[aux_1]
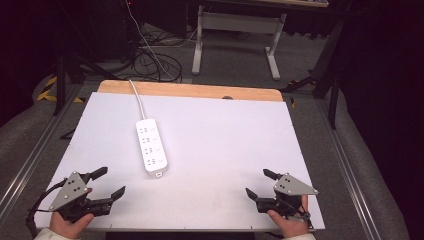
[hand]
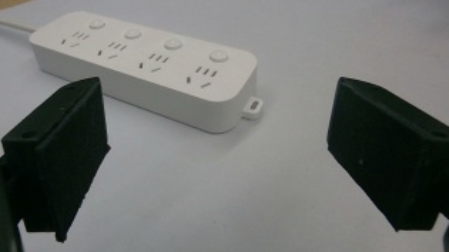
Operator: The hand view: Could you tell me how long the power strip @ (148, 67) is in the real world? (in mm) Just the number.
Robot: 206
